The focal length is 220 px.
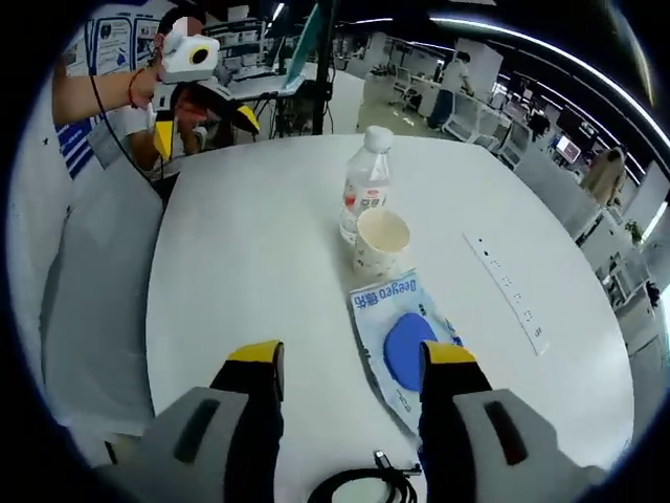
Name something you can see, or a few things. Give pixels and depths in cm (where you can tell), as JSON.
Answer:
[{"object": "packet", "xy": [403, 337], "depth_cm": 24.5}, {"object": "table", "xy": [251, 241], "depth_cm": 32.2}, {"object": "cup", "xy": [379, 241], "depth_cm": 27.7}, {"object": "cable", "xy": [361, 484]}]

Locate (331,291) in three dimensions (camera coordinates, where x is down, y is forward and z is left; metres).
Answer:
(0.063, 0.288, 0.021)

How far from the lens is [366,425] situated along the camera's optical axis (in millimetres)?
181

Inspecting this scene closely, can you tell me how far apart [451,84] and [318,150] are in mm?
3455

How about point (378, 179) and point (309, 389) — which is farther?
point (378, 179)

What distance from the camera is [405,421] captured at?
0.179 m

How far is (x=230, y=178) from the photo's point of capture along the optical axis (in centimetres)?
42.0

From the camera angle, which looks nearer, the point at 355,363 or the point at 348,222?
the point at 355,363

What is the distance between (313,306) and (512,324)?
327 millimetres

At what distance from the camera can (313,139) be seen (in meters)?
0.575

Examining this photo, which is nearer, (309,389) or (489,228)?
(309,389)

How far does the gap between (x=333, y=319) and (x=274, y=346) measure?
17.6cm

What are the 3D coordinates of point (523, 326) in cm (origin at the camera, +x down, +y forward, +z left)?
(14.5, 27.6, -31.3)

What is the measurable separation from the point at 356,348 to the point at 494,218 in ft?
1.511

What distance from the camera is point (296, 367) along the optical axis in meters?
0.218

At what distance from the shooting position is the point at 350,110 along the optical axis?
1802mm

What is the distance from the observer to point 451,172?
0.571 metres

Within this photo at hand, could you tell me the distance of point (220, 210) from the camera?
35.5cm
